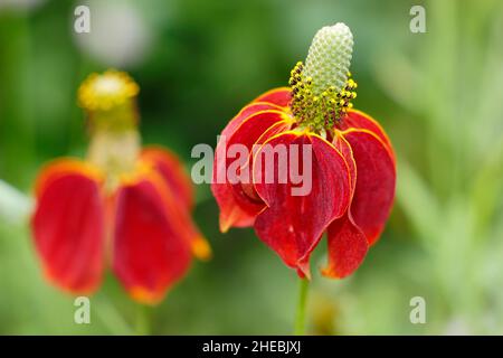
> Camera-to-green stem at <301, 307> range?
0.222 meters
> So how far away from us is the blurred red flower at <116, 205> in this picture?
0.285 meters
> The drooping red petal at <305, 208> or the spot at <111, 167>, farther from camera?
the spot at <111, 167>
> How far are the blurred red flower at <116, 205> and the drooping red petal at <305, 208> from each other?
0.071 meters
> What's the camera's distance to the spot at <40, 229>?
0.280 meters
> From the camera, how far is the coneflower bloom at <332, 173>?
0.222 meters
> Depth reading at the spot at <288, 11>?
0.394 meters
